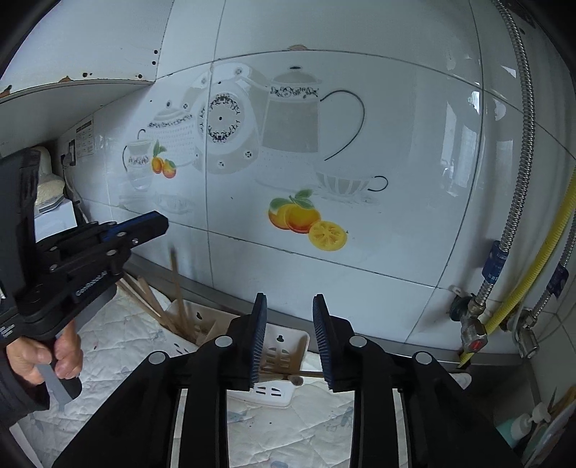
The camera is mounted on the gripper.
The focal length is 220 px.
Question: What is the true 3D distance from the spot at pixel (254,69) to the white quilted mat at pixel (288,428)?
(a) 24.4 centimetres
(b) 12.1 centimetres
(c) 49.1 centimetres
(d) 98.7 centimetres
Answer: (c)

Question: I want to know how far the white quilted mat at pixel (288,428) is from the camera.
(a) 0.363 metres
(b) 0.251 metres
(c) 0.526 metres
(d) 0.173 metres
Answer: (b)

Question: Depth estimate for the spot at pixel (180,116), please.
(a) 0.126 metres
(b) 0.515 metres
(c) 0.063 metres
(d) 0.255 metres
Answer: (d)

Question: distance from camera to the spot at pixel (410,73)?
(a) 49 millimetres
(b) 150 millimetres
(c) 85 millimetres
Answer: (b)

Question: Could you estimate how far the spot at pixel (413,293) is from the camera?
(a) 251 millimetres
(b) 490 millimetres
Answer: (a)

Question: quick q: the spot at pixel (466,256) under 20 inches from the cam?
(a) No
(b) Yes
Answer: (b)

